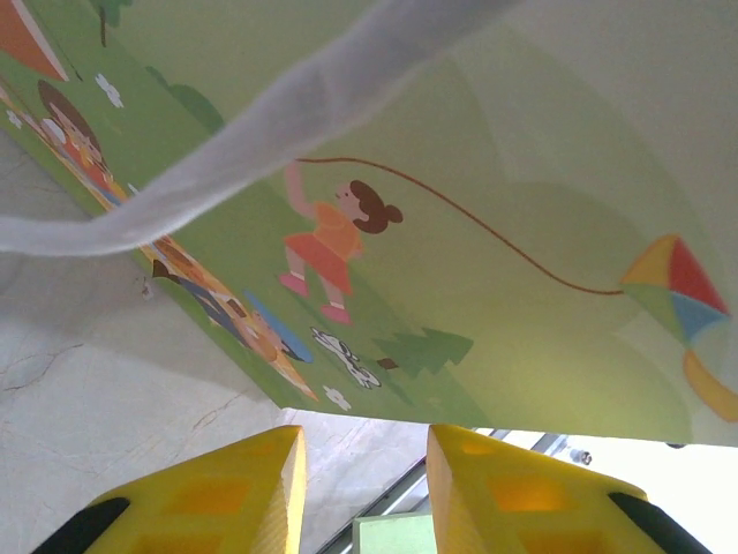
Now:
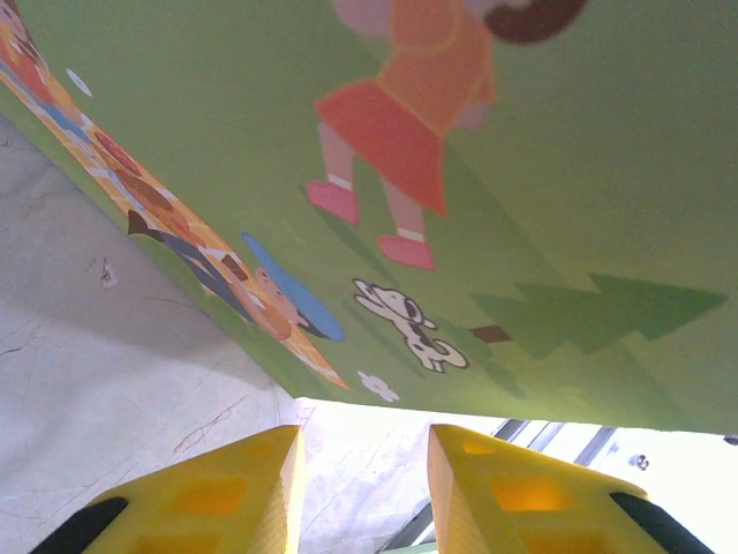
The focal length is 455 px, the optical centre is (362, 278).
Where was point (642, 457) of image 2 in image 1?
[586, 454]
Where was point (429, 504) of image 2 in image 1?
[398, 484]
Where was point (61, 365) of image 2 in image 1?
[111, 358]
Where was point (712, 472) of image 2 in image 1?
[652, 470]
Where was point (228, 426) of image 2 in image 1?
[235, 411]
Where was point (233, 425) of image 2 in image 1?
[239, 410]
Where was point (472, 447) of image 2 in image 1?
on the gripper
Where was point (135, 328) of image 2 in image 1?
[166, 332]
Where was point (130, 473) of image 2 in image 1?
[160, 444]
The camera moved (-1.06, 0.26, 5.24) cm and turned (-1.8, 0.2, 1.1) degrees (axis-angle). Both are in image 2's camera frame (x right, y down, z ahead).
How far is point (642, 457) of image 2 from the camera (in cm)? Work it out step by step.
In image 1: (586, 454)
Lens distortion: small
Corrected for the turn = (586, 454) rotated by (1.8, -0.2, -1.1) degrees = (585, 433)
Disparity in x = 585 - 642 = -57 px
Pixels from centre = 585 - 362 = 223 px
Depth = (focal length * move right - pixels from centre * move ahead) / disparity = (455 * (-1.06) - 223 * 5.24) / (-57) = (-482.3 - 1168.52) / (-57) = -1650.82 / (-57) = 29.0 cm
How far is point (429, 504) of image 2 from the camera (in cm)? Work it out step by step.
In image 1: (398, 484)
Lens distortion: small
Corrected for the turn = (398, 484) rotated by (1.8, -0.2, -1.1) degrees = (400, 466)
Disparity in y = 466 - 504 = -38 px
Pixels from centre = 466 - 278 = 188 px
Depth = (focal length * move down - pixels from centre * move ahead) / disparity = (455 * 0.26 - 188 * 5.24) / (-38) = (118.3 - 985.12) / (-38) = -866.82 / (-38) = 22.8 cm
